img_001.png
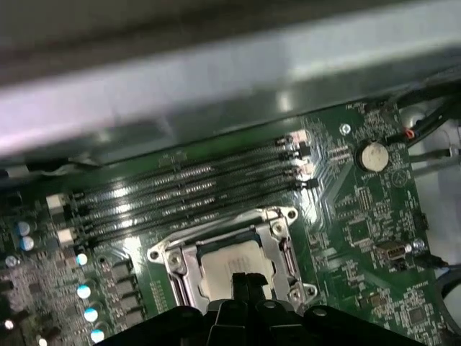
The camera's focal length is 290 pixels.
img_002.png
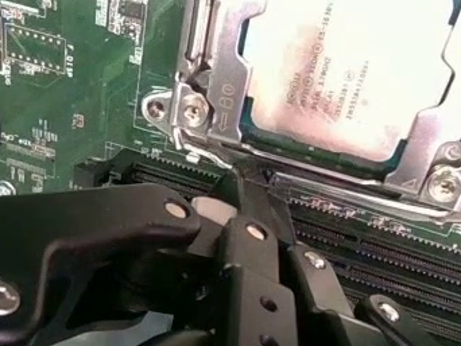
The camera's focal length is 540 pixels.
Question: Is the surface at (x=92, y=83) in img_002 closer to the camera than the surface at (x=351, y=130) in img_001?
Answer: Yep.

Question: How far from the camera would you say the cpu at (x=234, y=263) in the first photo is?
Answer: Approximately 18.2cm.

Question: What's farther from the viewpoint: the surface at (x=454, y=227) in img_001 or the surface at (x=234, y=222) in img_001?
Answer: The surface at (x=454, y=227) in img_001.

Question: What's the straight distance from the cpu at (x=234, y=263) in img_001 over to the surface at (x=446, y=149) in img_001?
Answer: Approximately 19.1cm.

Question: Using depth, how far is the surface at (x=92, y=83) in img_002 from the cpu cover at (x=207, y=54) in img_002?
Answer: Approximately 4.0cm.

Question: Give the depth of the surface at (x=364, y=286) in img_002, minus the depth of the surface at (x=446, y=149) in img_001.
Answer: -6.1cm.

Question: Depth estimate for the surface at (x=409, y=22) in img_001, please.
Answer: Approximately 11.4cm.

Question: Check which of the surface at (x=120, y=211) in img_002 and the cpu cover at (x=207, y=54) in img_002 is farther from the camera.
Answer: The cpu cover at (x=207, y=54) in img_002.

